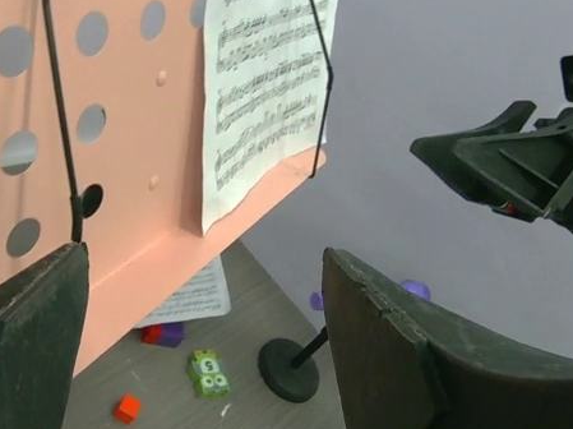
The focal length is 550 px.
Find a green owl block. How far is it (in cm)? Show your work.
Location: (206, 370)
Edges: (199, 350), (216, 396)
Span in pixels = √((216 - 199)² + (396 - 350)²) = 49 px
Physical span ≈ 7.4 cm
Depth = focal length · physical span / span in pixels = 550 · 7.4 / 49 = 83.1 cm
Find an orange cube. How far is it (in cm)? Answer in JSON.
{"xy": [126, 409], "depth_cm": 73.9}
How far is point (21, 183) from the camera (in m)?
0.23
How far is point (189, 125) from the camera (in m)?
0.33
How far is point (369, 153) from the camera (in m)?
0.94
